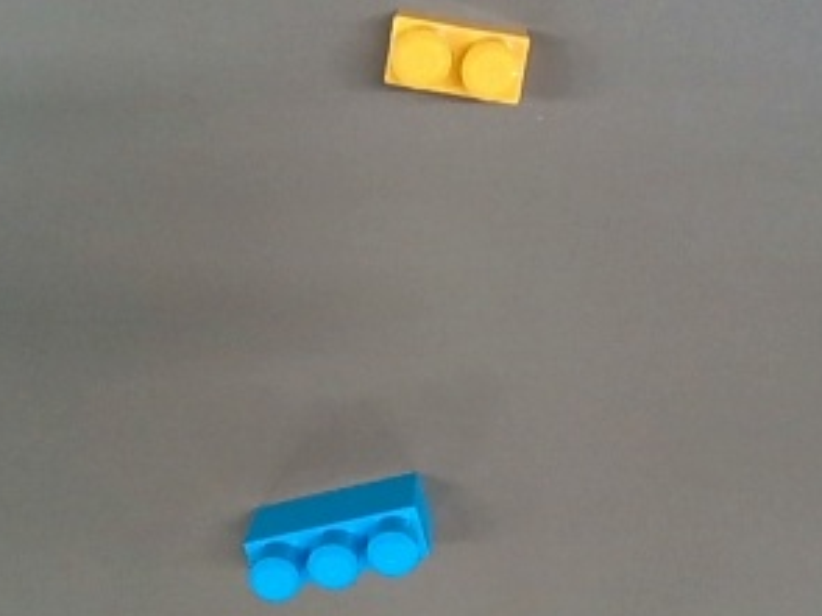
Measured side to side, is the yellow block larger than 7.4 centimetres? no
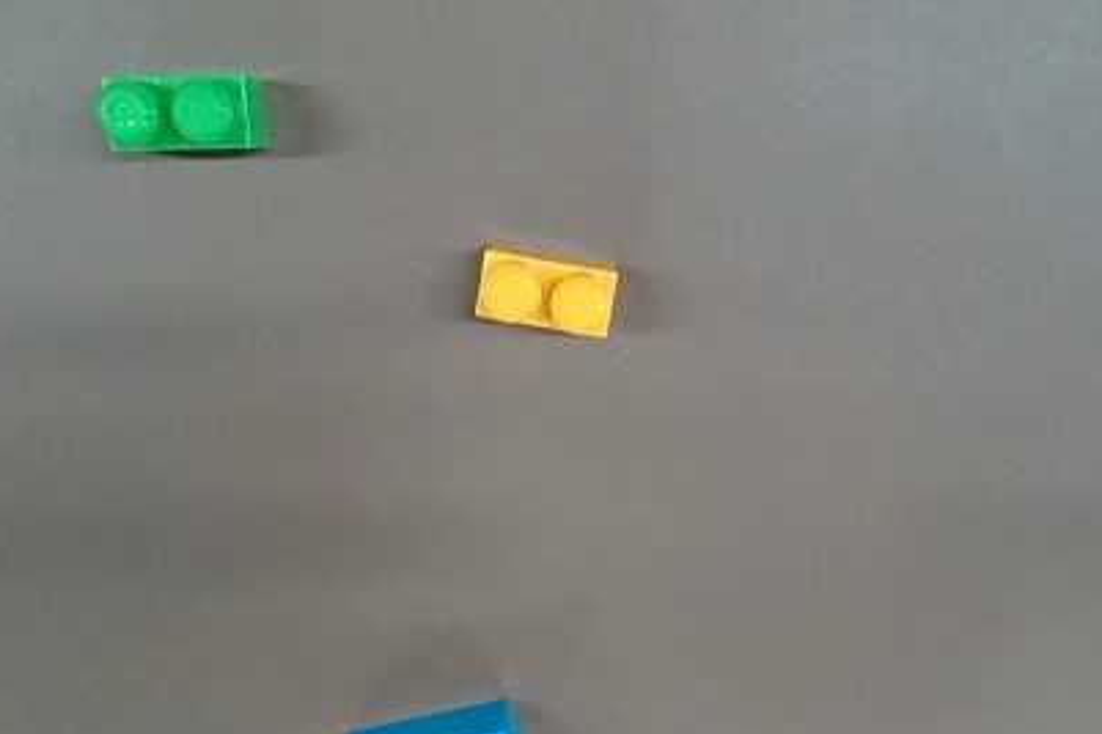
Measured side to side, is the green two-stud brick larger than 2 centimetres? yes
